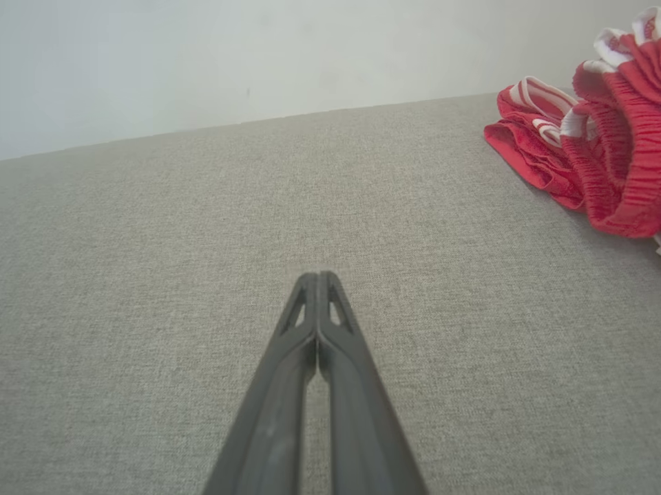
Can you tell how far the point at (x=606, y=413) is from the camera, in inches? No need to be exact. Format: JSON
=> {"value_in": 5}
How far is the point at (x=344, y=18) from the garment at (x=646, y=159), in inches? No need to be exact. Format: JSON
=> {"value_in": 19}
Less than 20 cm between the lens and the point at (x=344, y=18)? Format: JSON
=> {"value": false}
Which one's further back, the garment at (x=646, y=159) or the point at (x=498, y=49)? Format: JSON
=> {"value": "point at (x=498, y=49)"}
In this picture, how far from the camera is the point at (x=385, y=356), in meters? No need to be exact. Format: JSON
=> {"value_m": 0.15}
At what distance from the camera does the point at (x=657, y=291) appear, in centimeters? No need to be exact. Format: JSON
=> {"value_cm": 16}
